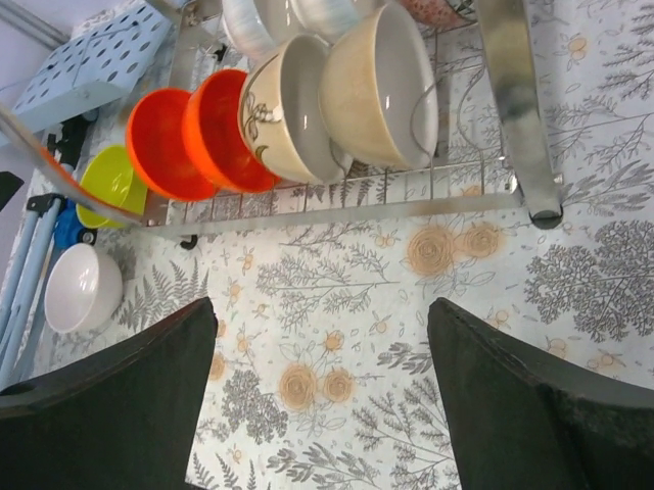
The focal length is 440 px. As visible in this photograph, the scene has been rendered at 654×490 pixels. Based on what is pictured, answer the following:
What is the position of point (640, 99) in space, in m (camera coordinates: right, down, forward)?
(0.229, -0.106, 0.323)

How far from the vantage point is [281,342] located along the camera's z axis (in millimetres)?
424

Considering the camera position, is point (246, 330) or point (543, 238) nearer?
point (543, 238)

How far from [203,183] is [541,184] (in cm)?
27.5

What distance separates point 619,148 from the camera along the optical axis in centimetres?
32.2

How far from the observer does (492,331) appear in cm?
10.9

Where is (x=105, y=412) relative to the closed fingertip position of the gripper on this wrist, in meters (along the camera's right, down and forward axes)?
(-0.036, 0.009, -0.074)

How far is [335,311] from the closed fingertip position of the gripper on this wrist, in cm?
25.8

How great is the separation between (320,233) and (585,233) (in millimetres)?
225

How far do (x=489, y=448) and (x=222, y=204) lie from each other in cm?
45.4

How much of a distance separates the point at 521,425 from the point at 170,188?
13.43 inches

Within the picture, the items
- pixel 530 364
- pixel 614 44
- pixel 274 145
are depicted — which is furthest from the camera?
pixel 614 44

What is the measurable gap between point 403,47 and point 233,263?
28.1 centimetres

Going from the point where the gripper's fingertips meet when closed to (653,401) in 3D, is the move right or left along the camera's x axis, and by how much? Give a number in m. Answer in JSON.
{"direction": "right", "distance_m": 0.050}

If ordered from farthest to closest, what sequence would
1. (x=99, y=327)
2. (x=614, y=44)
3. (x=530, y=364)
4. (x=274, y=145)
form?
(x=99, y=327) > (x=614, y=44) > (x=274, y=145) > (x=530, y=364)

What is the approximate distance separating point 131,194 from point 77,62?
1.172ft

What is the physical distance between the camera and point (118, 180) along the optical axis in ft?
1.977

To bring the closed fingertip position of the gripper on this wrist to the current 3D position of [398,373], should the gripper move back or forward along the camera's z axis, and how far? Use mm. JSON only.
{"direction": "forward", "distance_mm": 211}

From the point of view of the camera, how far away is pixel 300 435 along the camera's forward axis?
0.388 metres

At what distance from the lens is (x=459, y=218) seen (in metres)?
0.368

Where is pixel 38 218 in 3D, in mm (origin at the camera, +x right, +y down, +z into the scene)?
(-417, -37, 629)

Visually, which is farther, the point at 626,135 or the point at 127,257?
the point at 127,257

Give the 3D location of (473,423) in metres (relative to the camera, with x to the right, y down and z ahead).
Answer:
(0.035, 0.043, 0.105)

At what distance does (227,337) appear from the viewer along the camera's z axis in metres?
0.458

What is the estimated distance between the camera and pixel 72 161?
2.194 feet

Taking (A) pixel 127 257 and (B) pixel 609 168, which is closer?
(B) pixel 609 168

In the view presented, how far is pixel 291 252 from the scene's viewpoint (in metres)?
0.445
